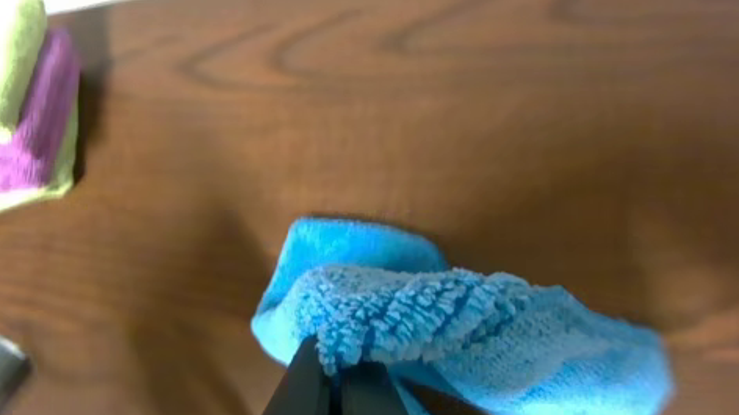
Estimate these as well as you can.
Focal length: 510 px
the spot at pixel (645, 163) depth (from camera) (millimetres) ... 347
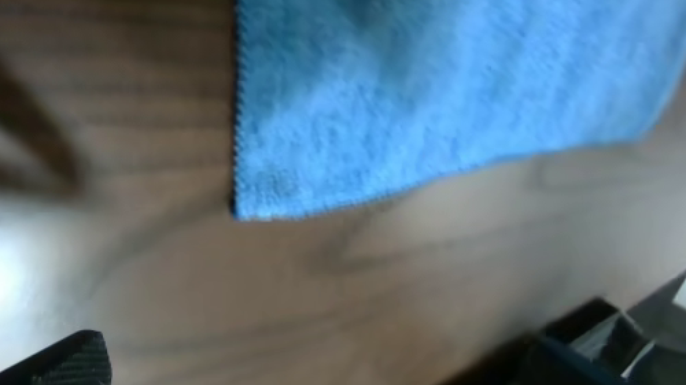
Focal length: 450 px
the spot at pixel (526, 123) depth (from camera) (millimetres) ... 213
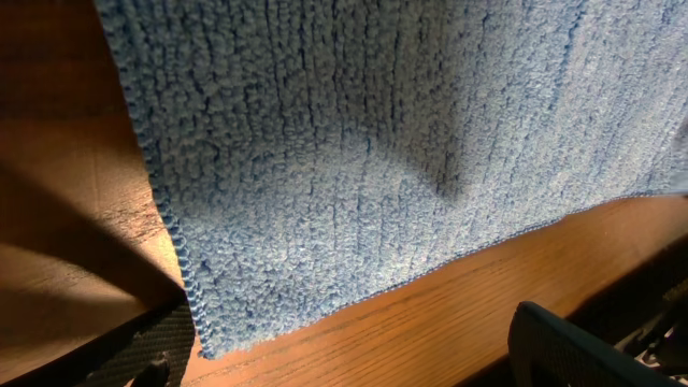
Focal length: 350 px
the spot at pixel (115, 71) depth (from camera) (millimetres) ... 61
